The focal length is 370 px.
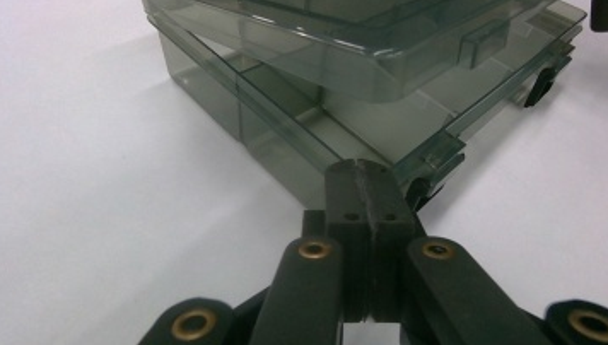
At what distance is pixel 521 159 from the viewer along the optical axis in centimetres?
18.0

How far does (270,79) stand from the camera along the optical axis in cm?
16.4

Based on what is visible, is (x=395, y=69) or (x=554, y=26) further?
(x=554, y=26)

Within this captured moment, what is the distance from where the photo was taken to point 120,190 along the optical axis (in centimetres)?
14.6

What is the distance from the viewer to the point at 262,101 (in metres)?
0.114

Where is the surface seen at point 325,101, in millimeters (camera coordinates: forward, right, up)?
(181, 11, 35)

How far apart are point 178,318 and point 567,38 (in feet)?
0.738

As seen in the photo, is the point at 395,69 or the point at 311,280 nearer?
the point at 311,280

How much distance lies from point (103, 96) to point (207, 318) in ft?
0.507

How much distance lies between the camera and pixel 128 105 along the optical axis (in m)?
0.176

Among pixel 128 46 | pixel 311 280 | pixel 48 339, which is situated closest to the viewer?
pixel 311 280

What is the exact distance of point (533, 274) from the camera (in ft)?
0.460

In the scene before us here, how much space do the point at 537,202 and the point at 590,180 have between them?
1.52 inches

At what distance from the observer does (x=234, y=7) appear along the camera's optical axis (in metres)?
0.100

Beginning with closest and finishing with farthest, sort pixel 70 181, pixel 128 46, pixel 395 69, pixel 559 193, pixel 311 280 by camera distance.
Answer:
pixel 311 280 < pixel 395 69 < pixel 70 181 < pixel 559 193 < pixel 128 46

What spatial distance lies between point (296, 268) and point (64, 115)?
6.01 inches

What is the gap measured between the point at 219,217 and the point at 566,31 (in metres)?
0.195

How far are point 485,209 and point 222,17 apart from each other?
0.427 ft

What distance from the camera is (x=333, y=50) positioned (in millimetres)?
76

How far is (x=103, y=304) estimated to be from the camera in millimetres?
119

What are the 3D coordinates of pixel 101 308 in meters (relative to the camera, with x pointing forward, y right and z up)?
(0.118, -0.063, -0.042)

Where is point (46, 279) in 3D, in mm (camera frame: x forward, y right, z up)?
(123, -83, -34)

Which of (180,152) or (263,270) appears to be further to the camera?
(180,152)
